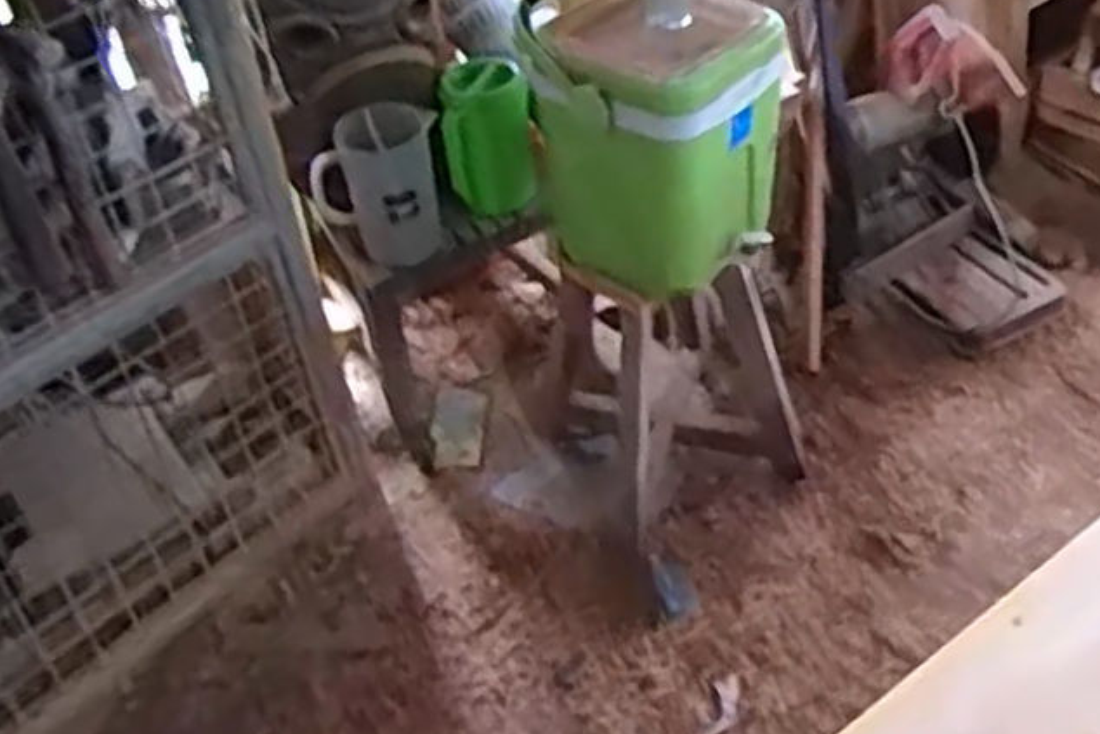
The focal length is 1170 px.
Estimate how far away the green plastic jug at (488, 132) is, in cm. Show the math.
Endpoints: (475, 58), (502, 224)
Physical span ≈ 25.9 cm
Apparent span = √((502 - 475)² + (224 - 58)²) = 168 px
Distance from the camera = focal length · physical span / apparent span = 1170 · 25.9 / 168 = 180.4 cm
